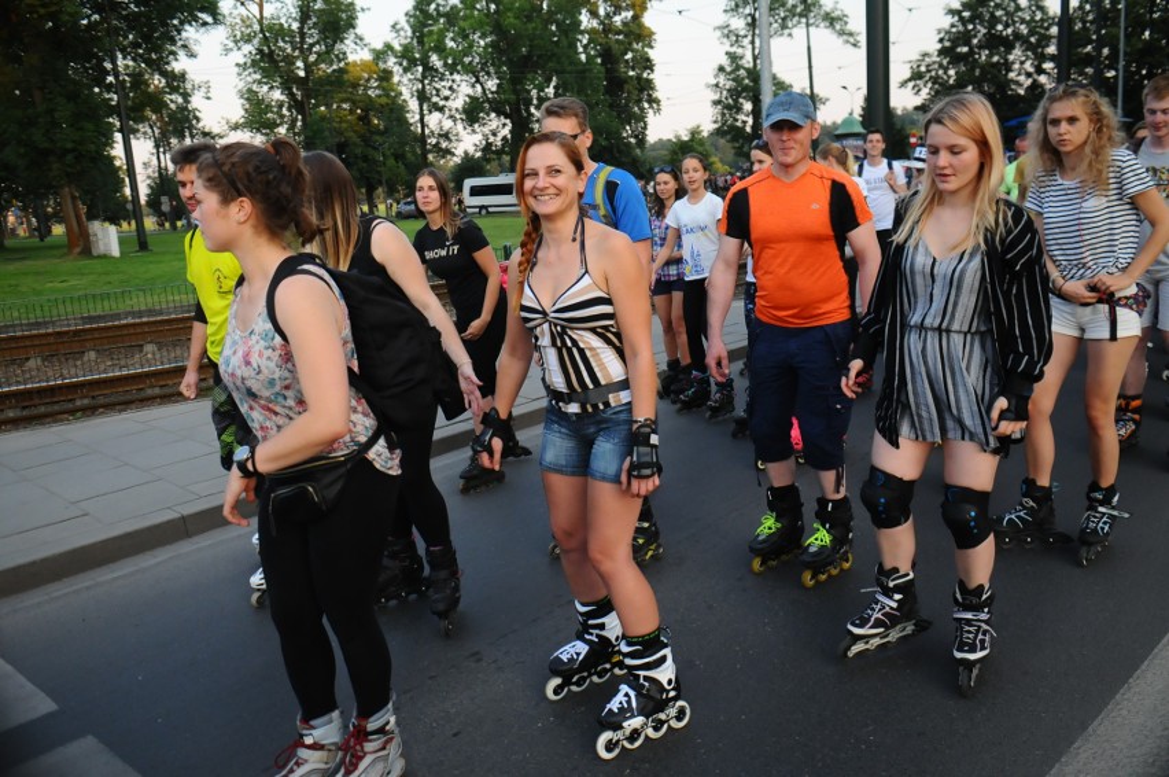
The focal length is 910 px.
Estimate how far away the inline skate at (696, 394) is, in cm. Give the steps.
Edge pixels: (706, 374), (684, 411)
Actual span: about 37.3 cm
Apparent span = sqrt((706 - 684)^2 + (411 - 374)^2) = 43 px
Distance = focal length * actual span / apparent span = 910 * 37.3 / 43 = 789.4 cm
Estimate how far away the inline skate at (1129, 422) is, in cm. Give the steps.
Edge pixels: (1129, 395), (1125, 448)
Actual span: about 34.6 cm
Apparent span = sqrt((1129 - 1125)^2 + (448 - 395)^2) = 53 px
Distance = focal length * actual span / apparent span = 910 * 34.6 / 53 = 594.1 cm
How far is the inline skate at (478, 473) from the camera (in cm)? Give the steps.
Edge pixels: (459, 475), (505, 475)
Actual span: about 30.5 cm
Apparent span = 505 - 459 = 46 px
Distance = focal length * actual span / apparent span = 910 * 30.5 / 46 = 603.4 cm
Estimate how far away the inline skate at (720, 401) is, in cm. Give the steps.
Edge pixels: (720, 382), (720, 418)
Actual span: about 29.6 cm
Apparent span = 418 - 382 = 36 px
Distance = focal length * actual span / apparent span = 910 * 29.6 / 36 = 748.2 cm
